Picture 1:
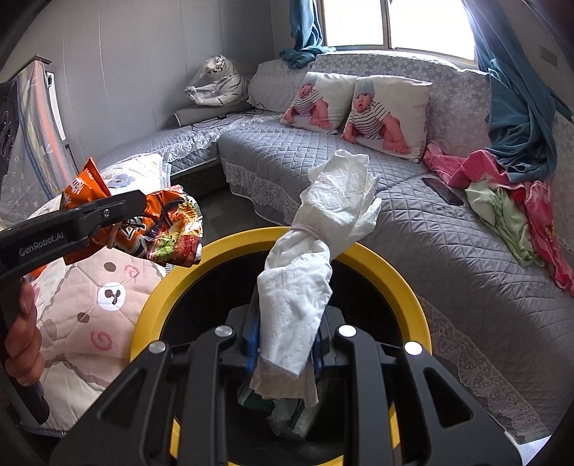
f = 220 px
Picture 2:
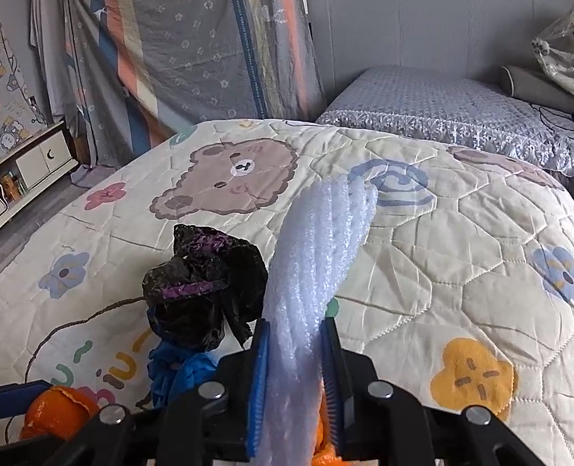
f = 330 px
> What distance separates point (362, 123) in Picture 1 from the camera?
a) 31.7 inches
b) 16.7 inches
a) 31.7 inches
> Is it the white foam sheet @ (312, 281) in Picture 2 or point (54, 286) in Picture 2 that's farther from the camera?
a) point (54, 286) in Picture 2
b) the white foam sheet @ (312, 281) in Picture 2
a) point (54, 286) in Picture 2
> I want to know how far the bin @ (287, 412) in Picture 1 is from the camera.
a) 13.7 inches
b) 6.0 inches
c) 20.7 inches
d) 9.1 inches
d) 9.1 inches
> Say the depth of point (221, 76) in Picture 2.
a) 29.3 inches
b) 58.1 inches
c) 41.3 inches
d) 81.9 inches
b) 58.1 inches
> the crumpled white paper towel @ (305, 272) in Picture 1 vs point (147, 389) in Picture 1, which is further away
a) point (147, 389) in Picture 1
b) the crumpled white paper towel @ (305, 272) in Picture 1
b) the crumpled white paper towel @ (305, 272) in Picture 1
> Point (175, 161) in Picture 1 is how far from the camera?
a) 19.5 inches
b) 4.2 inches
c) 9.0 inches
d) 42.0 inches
d) 42.0 inches
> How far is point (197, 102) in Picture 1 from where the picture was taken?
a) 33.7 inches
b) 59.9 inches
b) 59.9 inches
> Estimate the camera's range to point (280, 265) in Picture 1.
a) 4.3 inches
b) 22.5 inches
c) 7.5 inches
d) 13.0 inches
a) 4.3 inches
